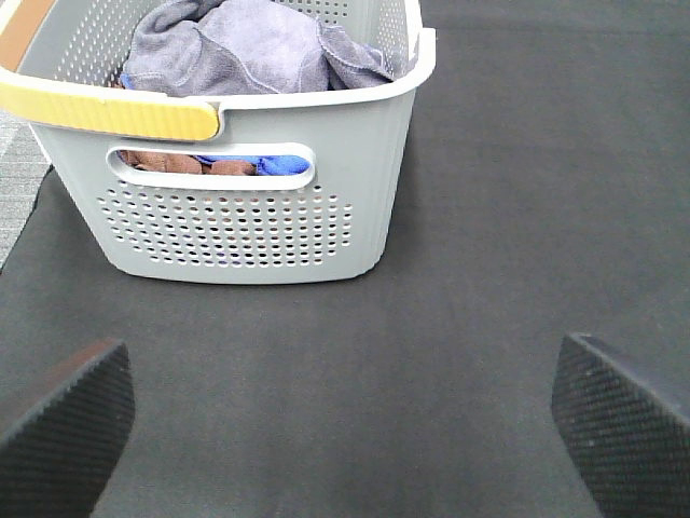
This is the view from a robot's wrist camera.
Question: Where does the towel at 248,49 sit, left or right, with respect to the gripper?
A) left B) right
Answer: A)

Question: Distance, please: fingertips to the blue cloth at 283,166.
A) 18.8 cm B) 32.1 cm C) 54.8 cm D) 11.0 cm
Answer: B)

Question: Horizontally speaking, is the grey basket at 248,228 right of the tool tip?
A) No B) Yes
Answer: A)

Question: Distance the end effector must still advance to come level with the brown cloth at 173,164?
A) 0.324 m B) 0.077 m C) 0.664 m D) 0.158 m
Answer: A)

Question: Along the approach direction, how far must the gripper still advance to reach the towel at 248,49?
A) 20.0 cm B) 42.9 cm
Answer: B)

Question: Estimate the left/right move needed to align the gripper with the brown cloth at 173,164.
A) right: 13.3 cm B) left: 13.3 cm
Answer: B)

